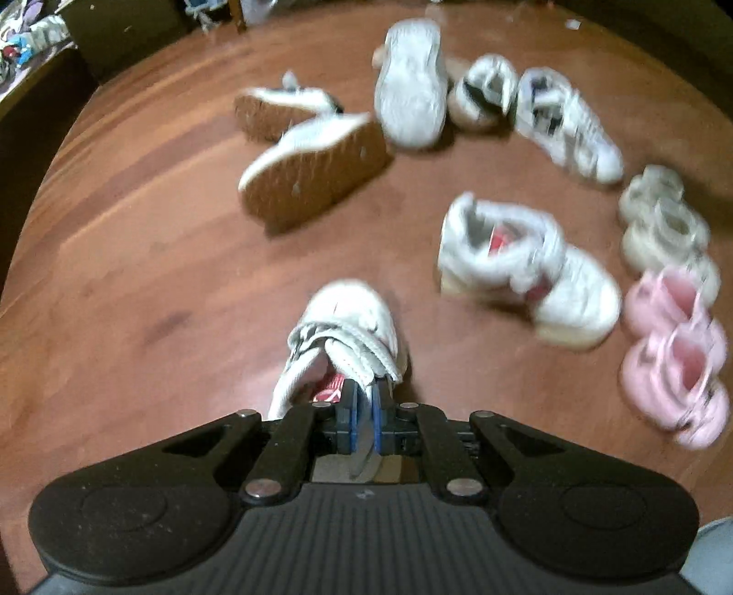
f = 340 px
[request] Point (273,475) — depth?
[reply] 61 mm.
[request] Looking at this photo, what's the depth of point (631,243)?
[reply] 246 mm.
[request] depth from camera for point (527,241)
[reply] 215 mm.
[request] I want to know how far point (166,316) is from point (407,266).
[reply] 240 mm.
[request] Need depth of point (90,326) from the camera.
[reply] 316 mm.
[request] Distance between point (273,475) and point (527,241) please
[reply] 217 mm.
